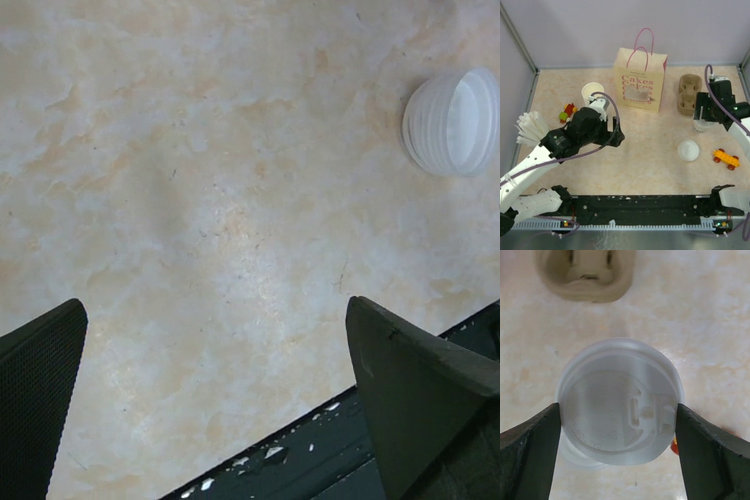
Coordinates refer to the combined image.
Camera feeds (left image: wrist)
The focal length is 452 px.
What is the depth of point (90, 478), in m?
0.333
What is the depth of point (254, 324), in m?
0.372
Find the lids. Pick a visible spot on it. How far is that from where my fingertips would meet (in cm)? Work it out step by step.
Where the fingertips would meet: pixel (215, 308), depth: about 14.9 cm
Lids: pixel (455, 120), depth: about 39.2 cm
Ahead = object depth - fingertip depth = 39.2 - 14.9 = 24.3 cm
Right of the fingertips: about 21.0 cm
Down from the fingertips: about -13.3 cm
Total distance = sqrt(ahead^2 + right^2 + down^2) = sqrt(24.3^2 + 21.0^2 + (-13.3)^2) = 34.8 cm
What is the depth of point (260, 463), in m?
0.374
